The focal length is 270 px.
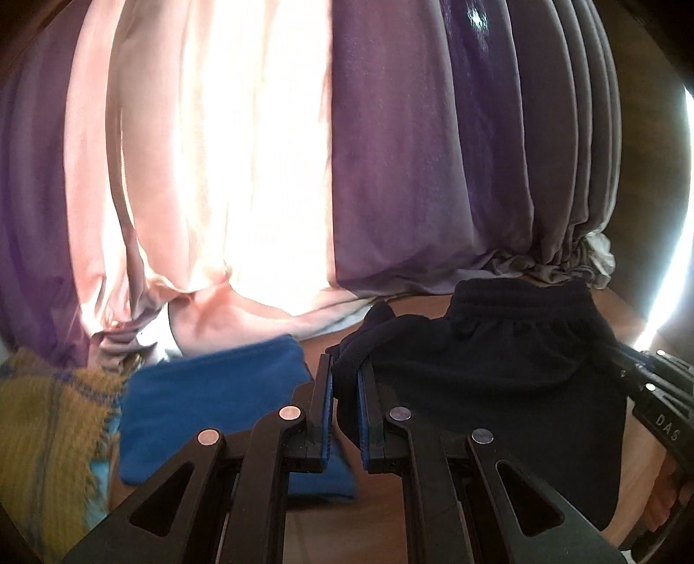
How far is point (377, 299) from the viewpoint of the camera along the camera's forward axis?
1.641 ft

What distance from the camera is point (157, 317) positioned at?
0.40 metres

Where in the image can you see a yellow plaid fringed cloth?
(48, 434)

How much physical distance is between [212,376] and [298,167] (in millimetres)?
298

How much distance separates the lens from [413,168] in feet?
1.17

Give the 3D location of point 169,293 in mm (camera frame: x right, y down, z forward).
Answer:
(-254, 0, 330)

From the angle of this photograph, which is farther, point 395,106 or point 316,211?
point 316,211

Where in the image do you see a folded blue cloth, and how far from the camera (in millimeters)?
[208, 399], 212 millimeters

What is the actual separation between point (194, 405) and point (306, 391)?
0.18 m

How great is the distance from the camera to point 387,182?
0.38 meters

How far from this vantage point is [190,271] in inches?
13.23

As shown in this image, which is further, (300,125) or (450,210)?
(450,210)

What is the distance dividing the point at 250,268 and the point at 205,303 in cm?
11.1

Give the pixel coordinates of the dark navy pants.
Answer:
(490,382)

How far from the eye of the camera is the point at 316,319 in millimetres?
443

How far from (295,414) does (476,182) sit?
55.4 centimetres

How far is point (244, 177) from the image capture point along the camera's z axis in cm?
32.5

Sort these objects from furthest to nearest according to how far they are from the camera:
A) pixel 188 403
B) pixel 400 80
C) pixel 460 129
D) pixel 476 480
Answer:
pixel 460 129 → pixel 400 80 → pixel 188 403 → pixel 476 480

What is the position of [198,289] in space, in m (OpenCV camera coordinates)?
(-0.215, -0.006, 0.355)

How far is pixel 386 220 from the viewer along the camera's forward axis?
0.41 m
